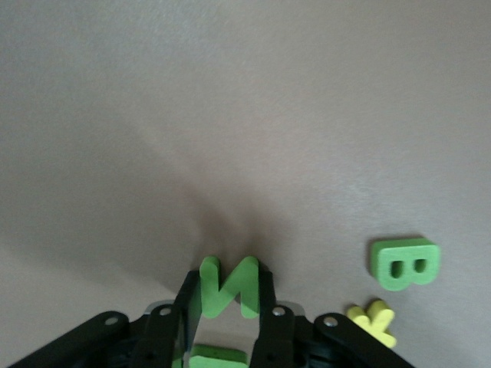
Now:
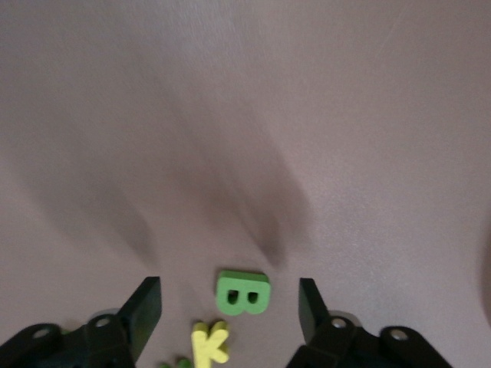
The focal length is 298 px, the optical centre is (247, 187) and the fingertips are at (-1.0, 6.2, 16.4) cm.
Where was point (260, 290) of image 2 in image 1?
[428, 255]
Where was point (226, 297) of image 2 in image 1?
[389, 271]
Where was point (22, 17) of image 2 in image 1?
out of view
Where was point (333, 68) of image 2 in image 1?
out of view
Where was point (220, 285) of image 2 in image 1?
[381, 258]
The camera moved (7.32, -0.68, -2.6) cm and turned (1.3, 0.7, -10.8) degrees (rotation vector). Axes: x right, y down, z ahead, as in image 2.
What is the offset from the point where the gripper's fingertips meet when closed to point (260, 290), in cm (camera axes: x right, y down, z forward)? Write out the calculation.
Same point in image 1: (428, 255)
Lens distortion: small
Corrected for the turn = (428, 255) rotated by (-1.3, -0.7, 10.8) degrees = (408, 294)
Shift in x = 408 - 260 = 148 px
Pixels from centre = 408 - 247 = 161 px
Depth = (focal length * move right - pixels from centre * move ahead) / shift = (298 * 7.32 - 161 * (-2.6)) / 148 = (2181.36 - (-418.6)) / 148 = 2599.96 / 148 = 17.6 cm
Right of the camera = (x - centre x) * depth / focal length = (260 - 247) * 17.6 / 298 = 0.8 cm
Down from the camera = (y - centre y) * depth / focal length = (290 - 187) * 17.6 / 298 = 6.1 cm
From the fingertips = (right, down, depth) - fingertips = (0.8, 6.1, 17.6) - (-1.0, 6.2, 16.4) = (1.8, -0.1, 1.2) cm
Between the fingers? maybe
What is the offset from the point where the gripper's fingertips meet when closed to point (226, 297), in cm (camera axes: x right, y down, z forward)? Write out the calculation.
Same point in image 1: (389, 271)
Lens distortion: small
Corrected for the turn = (389, 271) rotated by (-1.3, -0.7, 10.8) degrees = (367, 303)
Shift in x = 367 - 226 = 141 px
Pixels from centre = 367 - 247 = 120 px
Depth = (focal length * move right - pixels from centre * move ahead) / shift = (298 * 7.32 - 120 * (-2.6)) / 141 = (2181.36 - (-312)) / 141 = 2493.36 / 141 = 17.7 cm
Right of the camera = (x - centre x) * depth / focal length = (226 - 247) * 17.7 / 298 = -1.2 cm
Down from the camera = (y - centre y) * depth / focal length = (297 - 187) * 17.7 / 298 = 6.5 cm
From the fingertips = (right, down, depth) - fingertips = (-1.2, 6.5, 17.7) - (-1.0, 6.2, 16.4) = (-0.2, 0.3, 1.3) cm
Between the fingers? maybe
